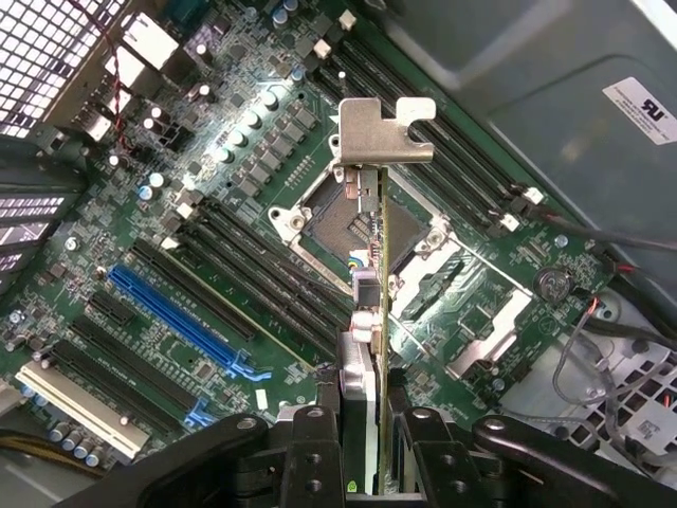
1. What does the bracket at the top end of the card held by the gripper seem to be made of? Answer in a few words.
Shiny bare metal
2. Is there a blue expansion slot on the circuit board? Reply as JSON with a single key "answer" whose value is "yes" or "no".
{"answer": "yes"}
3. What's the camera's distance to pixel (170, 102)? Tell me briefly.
That's 23.9 cm.
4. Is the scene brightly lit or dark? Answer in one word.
Bright
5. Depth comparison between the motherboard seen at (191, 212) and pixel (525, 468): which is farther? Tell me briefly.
The motherboard seen at (191, 212) sits farther back.
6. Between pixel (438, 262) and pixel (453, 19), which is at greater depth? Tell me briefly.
The more distant is pixel (438, 262).
